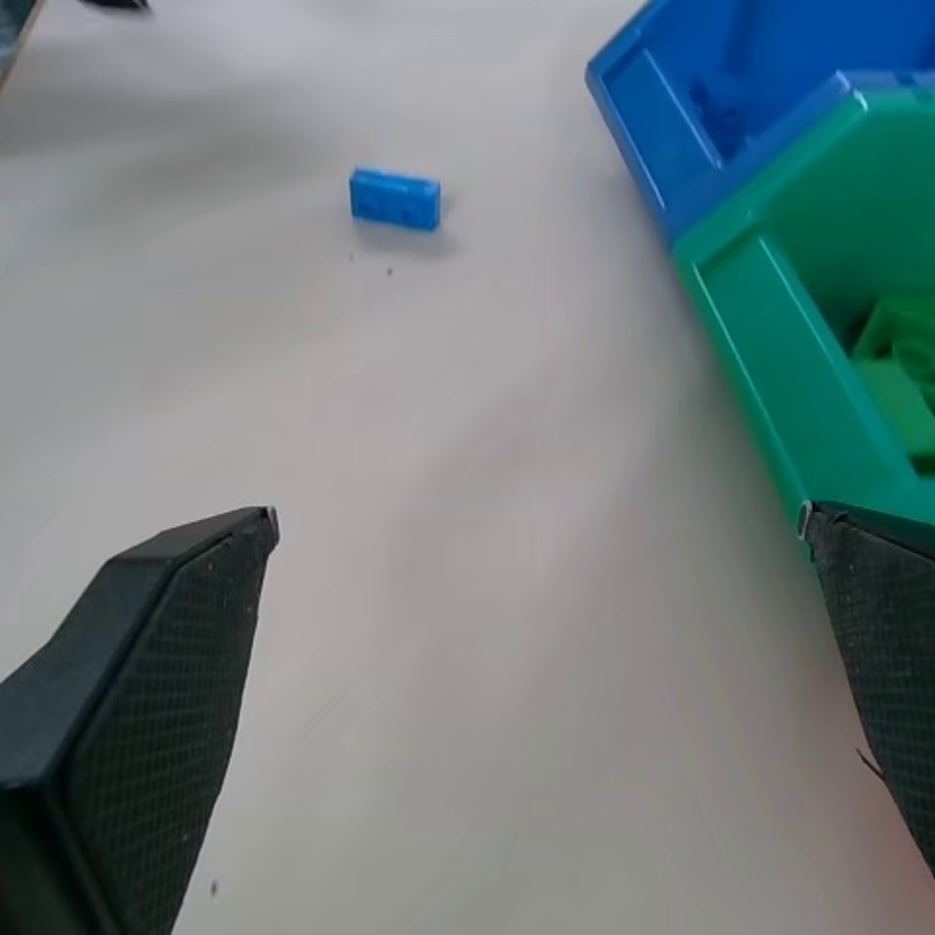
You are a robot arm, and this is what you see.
The width across the blue block works out to 1.8 cm.
The camera is separated from the blue block by 28.1 cm.
End to end, the blue block spans about 3.4 cm.
